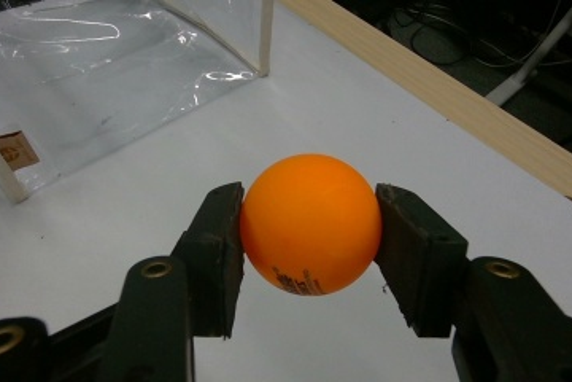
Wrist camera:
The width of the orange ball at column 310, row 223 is 32 millimeters.
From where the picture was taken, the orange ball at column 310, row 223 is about 71 millimeters away.
